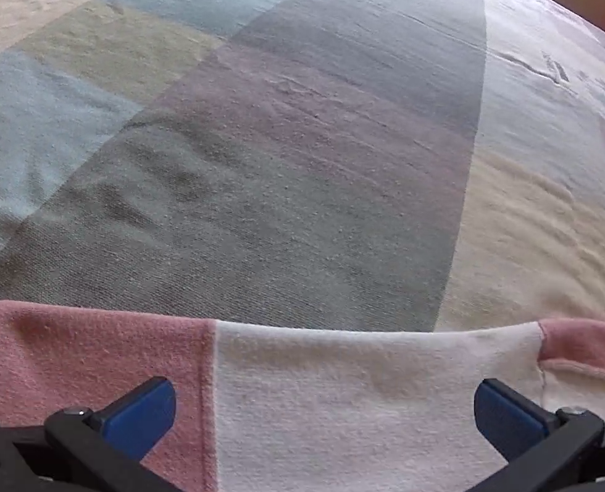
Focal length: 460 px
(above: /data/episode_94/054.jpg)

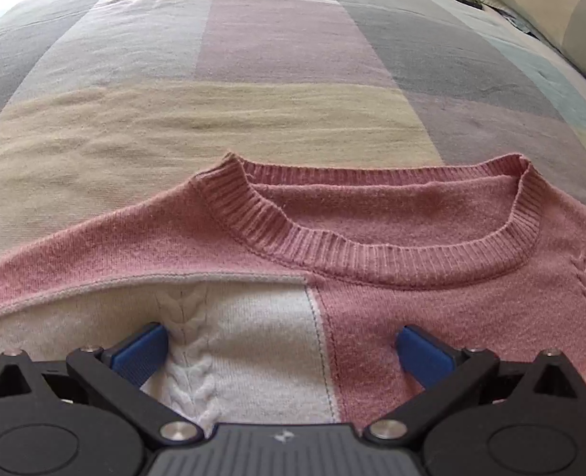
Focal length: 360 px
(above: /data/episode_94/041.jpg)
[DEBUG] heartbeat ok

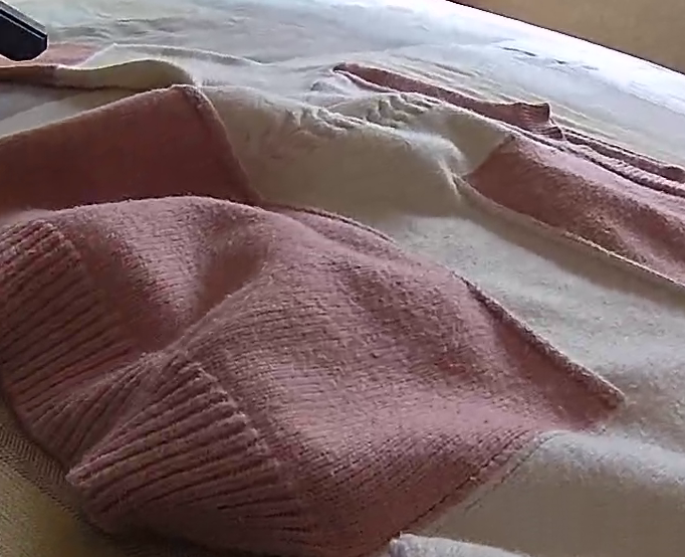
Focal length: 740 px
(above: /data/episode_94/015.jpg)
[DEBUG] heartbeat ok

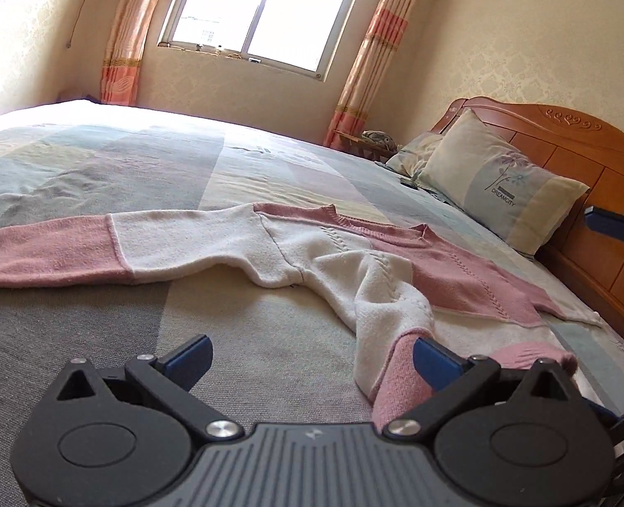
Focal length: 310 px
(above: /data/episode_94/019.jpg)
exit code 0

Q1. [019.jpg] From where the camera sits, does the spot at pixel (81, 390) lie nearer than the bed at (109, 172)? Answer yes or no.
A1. yes

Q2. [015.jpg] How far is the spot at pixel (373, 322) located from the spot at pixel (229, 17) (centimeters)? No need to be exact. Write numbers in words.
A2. sixty-six centimetres

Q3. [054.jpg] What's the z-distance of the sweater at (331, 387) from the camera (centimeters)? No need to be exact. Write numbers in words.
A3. twenty centimetres

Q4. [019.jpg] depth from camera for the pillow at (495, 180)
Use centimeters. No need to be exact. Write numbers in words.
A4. ninety-two centimetres

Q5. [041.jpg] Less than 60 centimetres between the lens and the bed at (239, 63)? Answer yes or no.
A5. yes

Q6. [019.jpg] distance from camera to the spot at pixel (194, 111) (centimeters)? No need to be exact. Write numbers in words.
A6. two hundred eight centimetres

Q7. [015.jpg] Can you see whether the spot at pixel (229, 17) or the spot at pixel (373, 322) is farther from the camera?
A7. the spot at pixel (229, 17)

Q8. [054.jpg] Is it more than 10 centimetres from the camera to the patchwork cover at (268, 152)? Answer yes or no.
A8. yes

